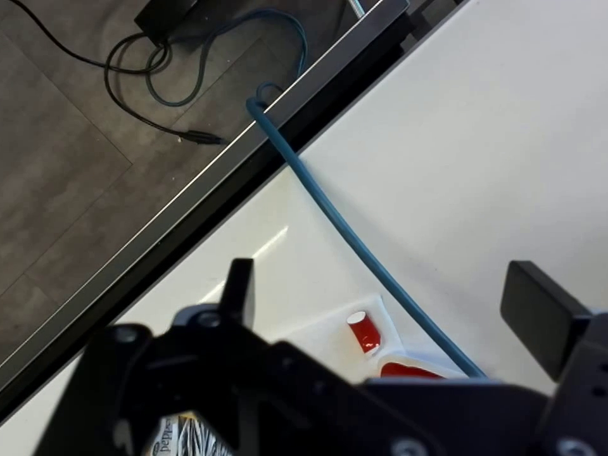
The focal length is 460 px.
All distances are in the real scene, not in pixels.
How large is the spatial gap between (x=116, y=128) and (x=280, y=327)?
1.018 metres

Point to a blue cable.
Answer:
[355,240]

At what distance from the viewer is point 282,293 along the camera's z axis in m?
0.362

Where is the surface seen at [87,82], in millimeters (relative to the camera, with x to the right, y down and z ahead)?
(-555, -374, 1177)

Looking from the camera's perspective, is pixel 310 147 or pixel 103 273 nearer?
pixel 310 147

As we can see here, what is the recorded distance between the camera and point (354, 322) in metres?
0.361

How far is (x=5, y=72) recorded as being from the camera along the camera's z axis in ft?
3.858

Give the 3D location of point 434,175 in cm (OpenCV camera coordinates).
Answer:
(9.3, -3.8, 33.6)

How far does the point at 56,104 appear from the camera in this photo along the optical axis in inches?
46.99

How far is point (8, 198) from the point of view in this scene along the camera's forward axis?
126.3 cm

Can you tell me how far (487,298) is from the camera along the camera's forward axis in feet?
1.177

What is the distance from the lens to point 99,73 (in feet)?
3.839

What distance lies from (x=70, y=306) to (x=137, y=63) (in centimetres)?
89.3

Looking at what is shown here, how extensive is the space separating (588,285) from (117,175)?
115.1 cm

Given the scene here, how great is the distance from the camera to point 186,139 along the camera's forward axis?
1.209 m

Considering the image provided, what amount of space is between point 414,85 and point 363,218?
9.9cm

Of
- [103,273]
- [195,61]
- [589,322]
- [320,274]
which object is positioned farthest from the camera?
[195,61]

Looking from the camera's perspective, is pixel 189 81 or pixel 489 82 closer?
pixel 489 82
